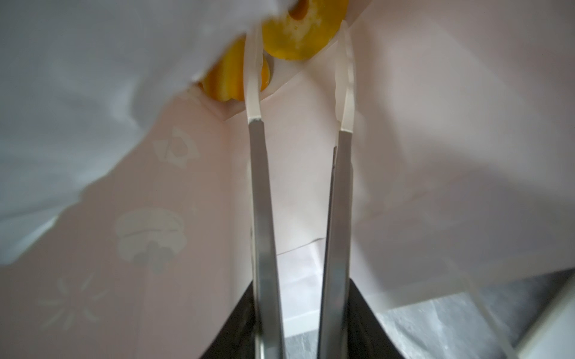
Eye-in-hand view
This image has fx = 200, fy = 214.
depth check: pixel (249, 276) vs pixel (483, 217), which is farther
Answer: pixel (249, 276)
depth check: pixel (253, 302) vs pixel (455, 263), which is farther
Answer: pixel (455, 263)
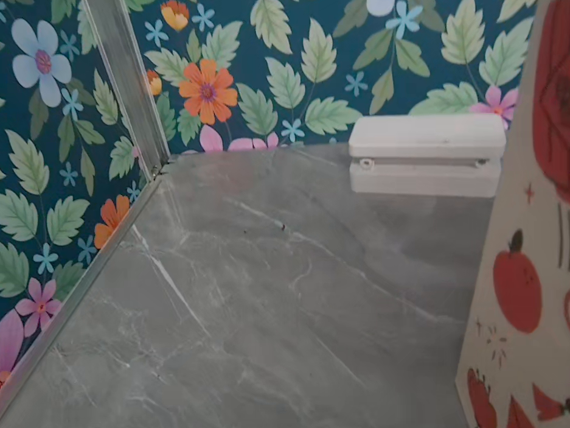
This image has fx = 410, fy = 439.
depth check: pixel (189, 350) vs pixel (222, 63), which is farther
Answer: pixel (222, 63)
depth check: pixel (553, 93) vs pixel (261, 101), which is farther
Answer: pixel (261, 101)
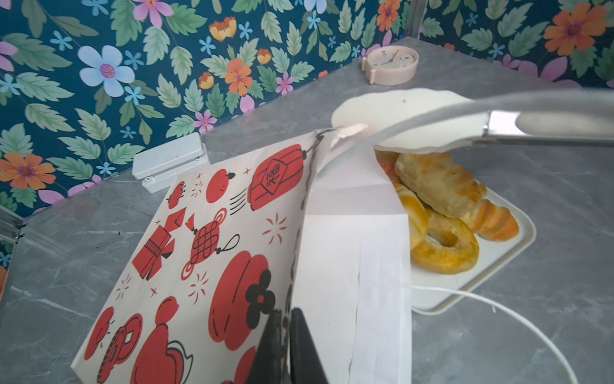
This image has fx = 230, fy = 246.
depth check: pixel (216, 21) vs pixel (258, 45), which is farther
Answer: pixel (258, 45)
depth check: pixel (154, 242) vs pixel (459, 225), which is farther
Answer: pixel (459, 225)
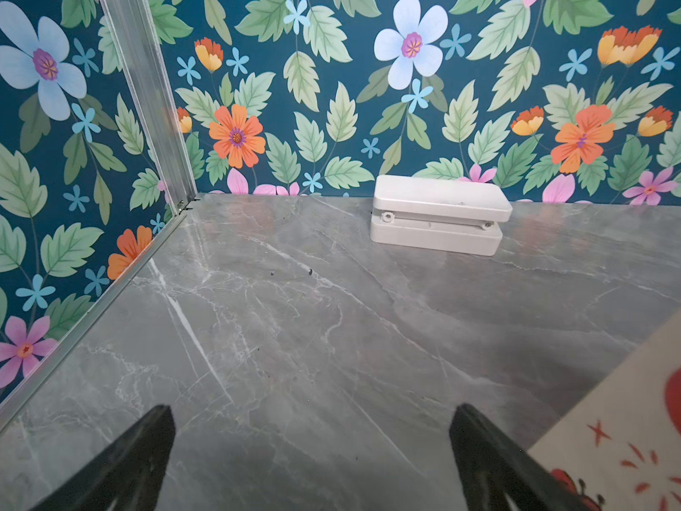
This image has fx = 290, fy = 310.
depth check: pixel (388, 107) vs pixel (141, 316), which is farther
Answer: pixel (388, 107)
depth check: pixel (529, 318) vs pixel (468, 87), which is farther
Answer: pixel (468, 87)
